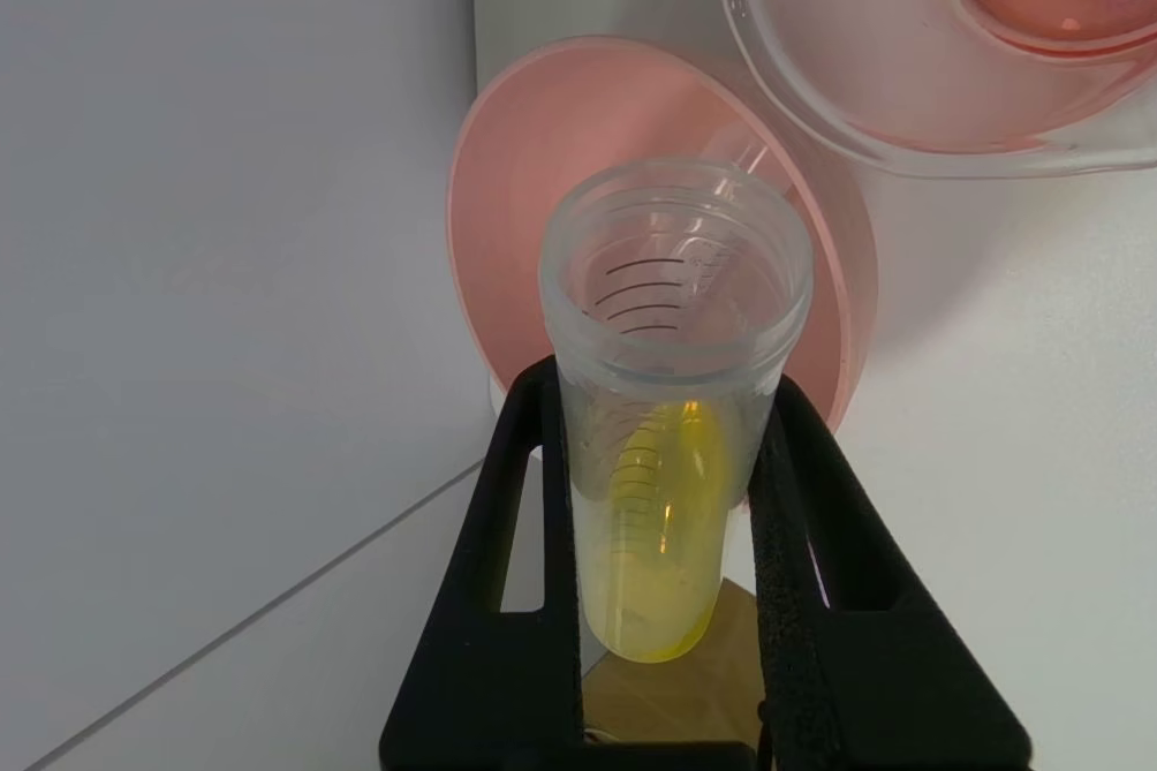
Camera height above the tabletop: 23.7cm.
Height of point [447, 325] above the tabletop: 3.1cm.
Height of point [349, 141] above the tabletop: 7.1cm.
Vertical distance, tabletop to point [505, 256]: 5.9cm.
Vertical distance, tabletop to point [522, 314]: 6.0cm.
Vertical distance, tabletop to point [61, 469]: 20.4cm.
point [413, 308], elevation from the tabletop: 5.0cm.
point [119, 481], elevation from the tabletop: 19.0cm.
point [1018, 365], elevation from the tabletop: 0.0cm.
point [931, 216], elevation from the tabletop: 0.0cm.
